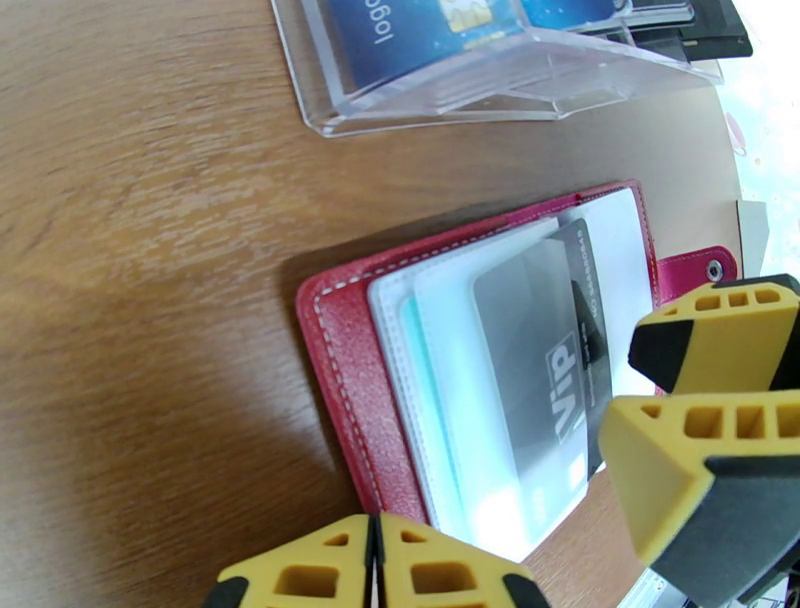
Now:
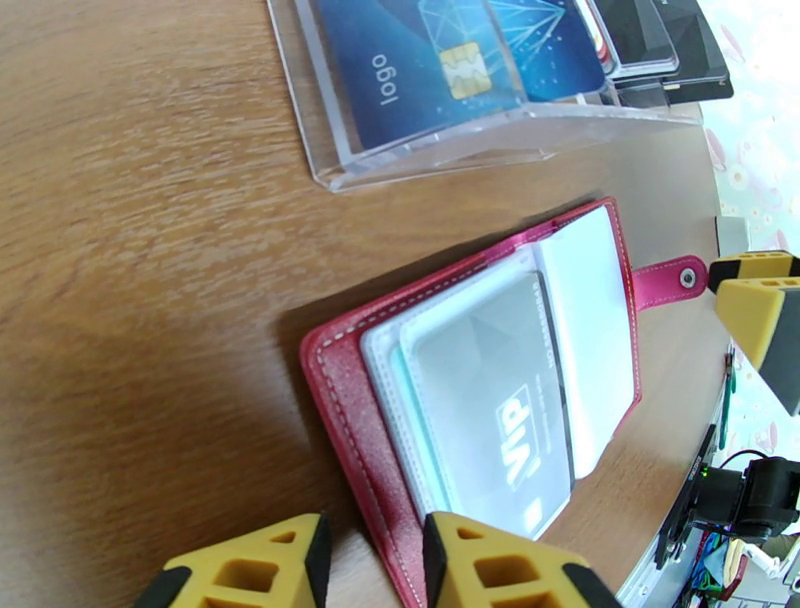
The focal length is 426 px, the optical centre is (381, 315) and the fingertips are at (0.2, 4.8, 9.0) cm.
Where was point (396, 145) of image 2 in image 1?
[391, 79]
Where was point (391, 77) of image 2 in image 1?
[385, 15]
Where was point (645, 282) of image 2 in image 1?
[671, 272]
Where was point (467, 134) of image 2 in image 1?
[468, 65]
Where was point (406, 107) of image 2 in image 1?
[401, 43]
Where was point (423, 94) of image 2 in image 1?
[419, 30]
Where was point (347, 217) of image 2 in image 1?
[342, 164]
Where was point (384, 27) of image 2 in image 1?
out of view
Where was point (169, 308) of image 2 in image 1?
[144, 258]
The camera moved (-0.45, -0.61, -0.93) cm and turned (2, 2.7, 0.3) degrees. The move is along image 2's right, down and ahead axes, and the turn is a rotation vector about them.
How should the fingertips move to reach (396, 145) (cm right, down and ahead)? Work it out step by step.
Match in image 1: (391, 79)
Lens distortion: too large to triangulate
Depth by eye ≈ 7.8 cm
Right of the camera ≈ 0.3 cm
Down from the camera ≈ -3.3 cm
From the fingertips = (right, down, depth) - fingertips = (0.3, -3.3, 7.8) - (0.2, 4.8, 9.0) = (0.1, -8.1, -1.2) cm
Would the fingertips close on that exact spot? no
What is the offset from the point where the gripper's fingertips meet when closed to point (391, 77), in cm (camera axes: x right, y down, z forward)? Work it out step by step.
Match in image 1: (385, 15)
Lens distortion: too large to triangulate
Depth by eye ≈ 7.5 cm
Right of the camera ≈ 0.2 cm
Down from the camera ≈ -4.8 cm
From the fingertips = (right, down, depth) - fingertips = (0.2, -4.8, 7.5) - (0.2, 4.8, 9.0) = (0.0, -9.6, -1.5) cm
Would the fingertips close on that exact spot? no
